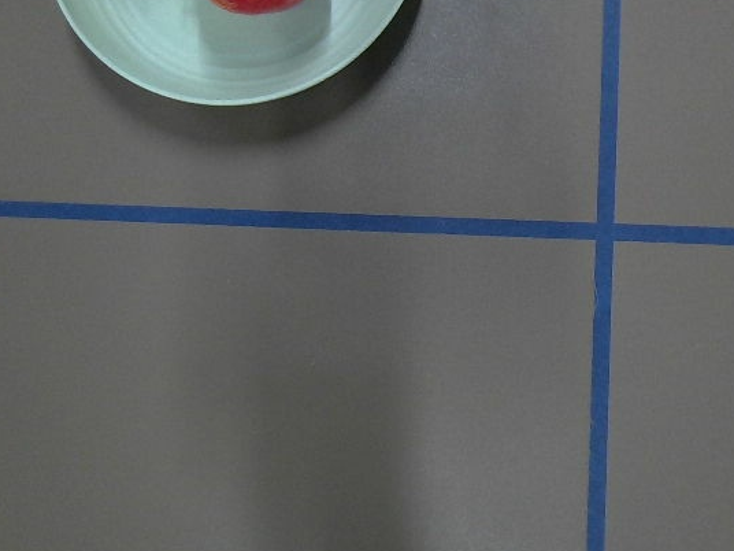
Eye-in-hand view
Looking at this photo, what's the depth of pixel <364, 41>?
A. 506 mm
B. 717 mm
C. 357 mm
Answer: C.
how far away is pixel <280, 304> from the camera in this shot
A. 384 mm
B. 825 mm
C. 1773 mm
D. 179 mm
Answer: A.
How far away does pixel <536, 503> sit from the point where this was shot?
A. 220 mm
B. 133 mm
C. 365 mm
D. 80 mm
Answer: C.
